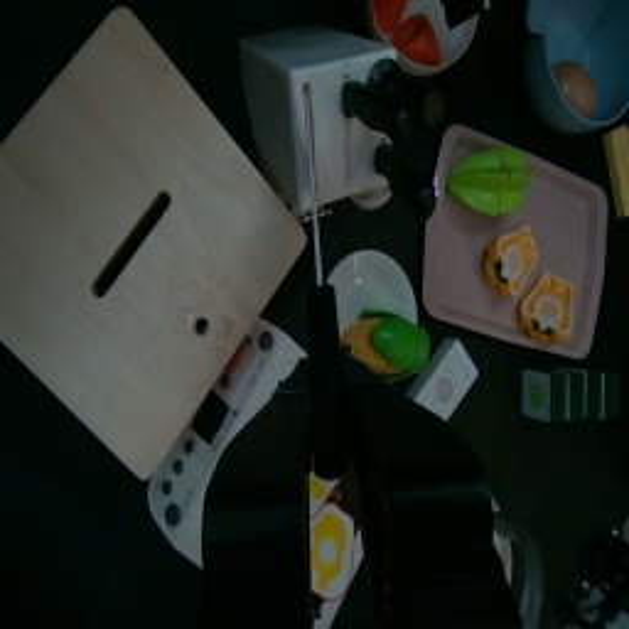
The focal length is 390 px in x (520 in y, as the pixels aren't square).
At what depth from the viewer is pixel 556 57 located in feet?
1.32

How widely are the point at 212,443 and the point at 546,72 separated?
0.39m

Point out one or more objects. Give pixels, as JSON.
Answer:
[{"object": "holder", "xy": [278, 119]}]

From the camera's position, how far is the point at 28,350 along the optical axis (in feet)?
0.67

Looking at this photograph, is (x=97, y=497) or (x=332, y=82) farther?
(x=97, y=497)

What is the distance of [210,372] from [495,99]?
1.180 feet

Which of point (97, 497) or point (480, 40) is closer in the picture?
point (97, 497)

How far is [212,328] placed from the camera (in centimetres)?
23.0

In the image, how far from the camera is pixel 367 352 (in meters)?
0.33

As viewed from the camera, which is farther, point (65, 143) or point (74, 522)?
point (74, 522)

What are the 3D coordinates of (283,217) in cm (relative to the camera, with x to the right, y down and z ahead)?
(-1.9, -4.6, 23.8)

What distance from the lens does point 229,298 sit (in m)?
0.23

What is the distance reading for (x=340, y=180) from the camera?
253 millimetres

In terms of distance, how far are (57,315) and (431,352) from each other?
1.032ft

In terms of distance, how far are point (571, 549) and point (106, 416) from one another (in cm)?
49.2

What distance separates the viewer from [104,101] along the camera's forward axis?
21.1 cm

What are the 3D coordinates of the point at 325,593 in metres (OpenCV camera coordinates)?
(0.008, 0.167, 0.309)

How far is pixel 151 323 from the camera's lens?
22.1 centimetres
